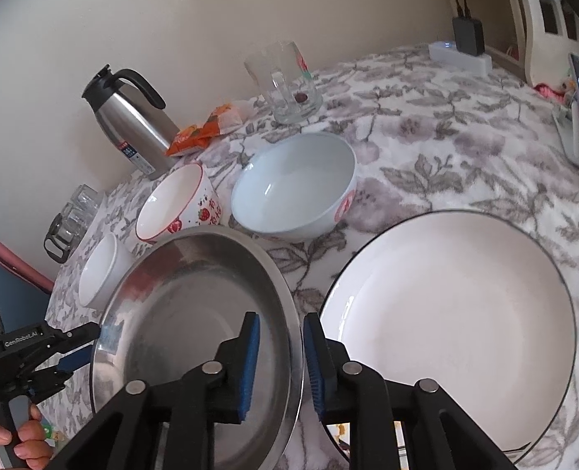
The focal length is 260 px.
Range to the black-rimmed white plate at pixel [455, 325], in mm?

Roughly 136 mm

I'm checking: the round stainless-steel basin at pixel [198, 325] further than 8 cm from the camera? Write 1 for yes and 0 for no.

1

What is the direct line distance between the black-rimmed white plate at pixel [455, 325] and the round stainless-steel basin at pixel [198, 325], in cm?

Roughly 19.2 cm

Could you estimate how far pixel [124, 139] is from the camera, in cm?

Roughly 40.6 cm

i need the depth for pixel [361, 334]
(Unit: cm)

Roughly 15.7 cm

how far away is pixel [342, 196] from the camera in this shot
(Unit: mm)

Roughly 170 mm

